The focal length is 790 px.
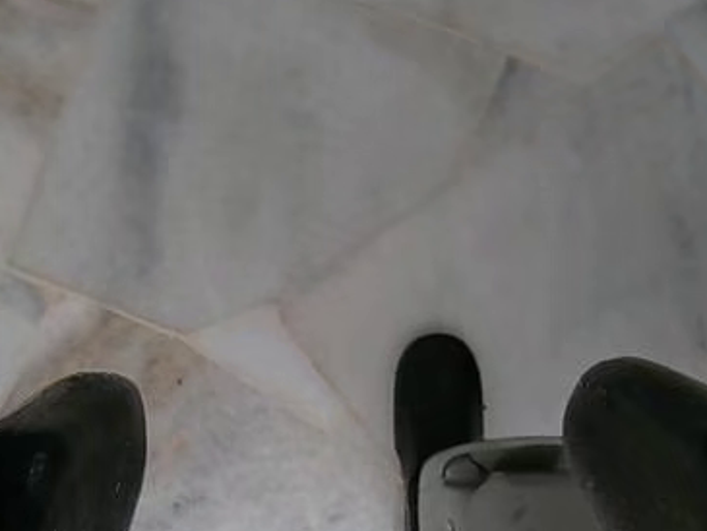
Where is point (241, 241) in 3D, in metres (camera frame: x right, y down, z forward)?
(-0.096, -0.020, 0.668)

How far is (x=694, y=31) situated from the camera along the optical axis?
67.0 centimetres

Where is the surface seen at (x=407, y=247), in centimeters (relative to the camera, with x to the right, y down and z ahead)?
(4.4, -1.4, 66.2)

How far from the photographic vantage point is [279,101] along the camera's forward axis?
2.216 ft

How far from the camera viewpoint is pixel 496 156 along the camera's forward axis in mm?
665

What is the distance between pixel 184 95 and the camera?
0.680m

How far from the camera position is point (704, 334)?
2.132 ft

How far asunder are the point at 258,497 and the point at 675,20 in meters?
0.519

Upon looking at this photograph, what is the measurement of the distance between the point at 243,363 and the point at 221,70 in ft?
0.816

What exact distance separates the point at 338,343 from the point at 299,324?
0.120ft

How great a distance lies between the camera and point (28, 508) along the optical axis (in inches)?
2.45

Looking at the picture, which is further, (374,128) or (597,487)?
(374,128)

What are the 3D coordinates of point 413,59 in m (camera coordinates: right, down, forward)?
(0.049, -0.170, 0.674)

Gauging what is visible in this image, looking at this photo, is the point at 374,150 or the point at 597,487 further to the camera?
the point at 374,150

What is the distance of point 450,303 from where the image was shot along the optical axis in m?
0.657

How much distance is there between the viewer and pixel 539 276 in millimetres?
657

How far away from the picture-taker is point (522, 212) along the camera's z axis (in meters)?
0.661

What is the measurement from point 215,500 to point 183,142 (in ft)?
1.009

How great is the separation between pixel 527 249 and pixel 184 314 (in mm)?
291

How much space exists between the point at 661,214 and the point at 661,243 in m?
0.023
